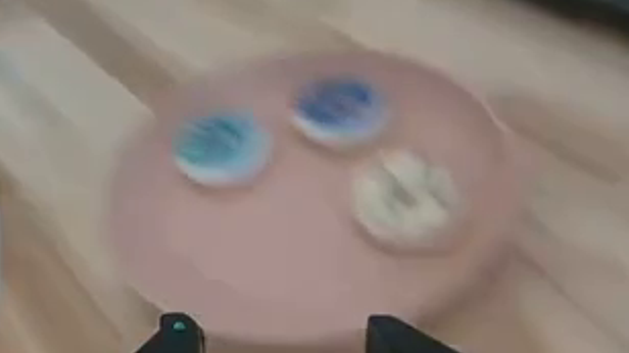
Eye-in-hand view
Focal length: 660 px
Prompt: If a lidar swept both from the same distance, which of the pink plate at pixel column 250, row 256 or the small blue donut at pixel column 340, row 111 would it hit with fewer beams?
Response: the small blue donut

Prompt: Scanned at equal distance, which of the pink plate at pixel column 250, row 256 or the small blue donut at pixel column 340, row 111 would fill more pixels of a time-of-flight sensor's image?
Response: the pink plate

